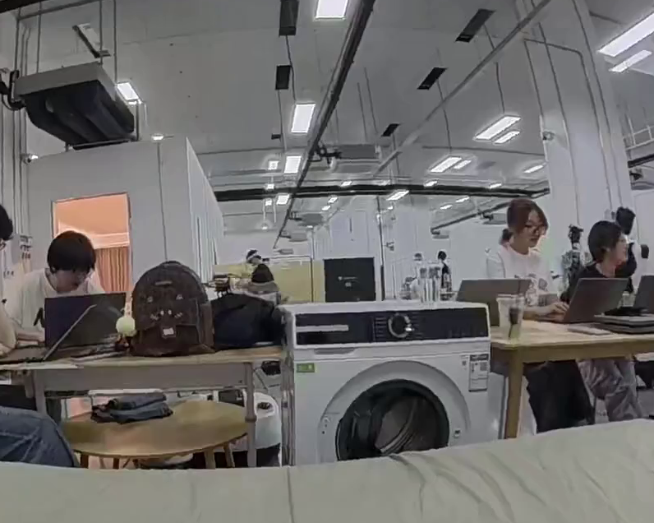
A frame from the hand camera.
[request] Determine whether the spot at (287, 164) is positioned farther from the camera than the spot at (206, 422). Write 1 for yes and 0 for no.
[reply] 1
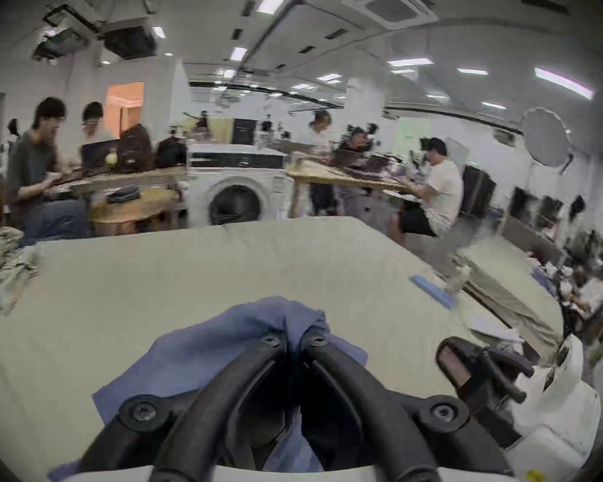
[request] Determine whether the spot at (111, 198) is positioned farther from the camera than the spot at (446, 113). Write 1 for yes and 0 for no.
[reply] 0
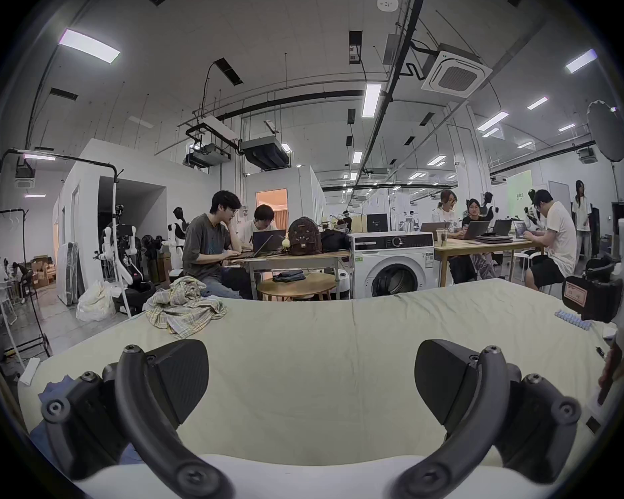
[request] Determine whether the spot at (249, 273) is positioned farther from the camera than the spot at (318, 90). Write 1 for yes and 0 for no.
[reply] 0
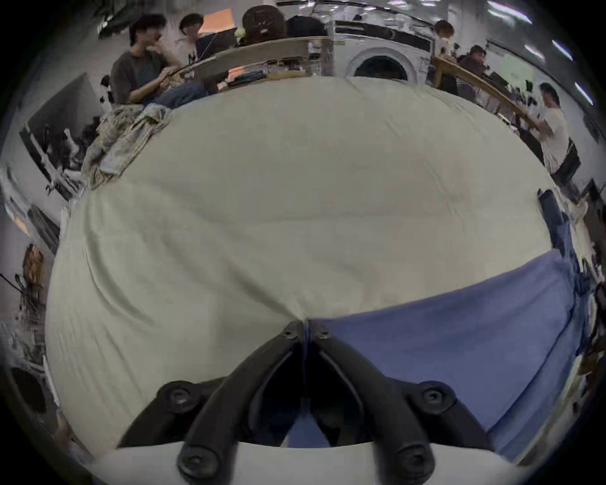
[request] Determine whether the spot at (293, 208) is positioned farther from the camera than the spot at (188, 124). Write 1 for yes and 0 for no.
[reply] 0
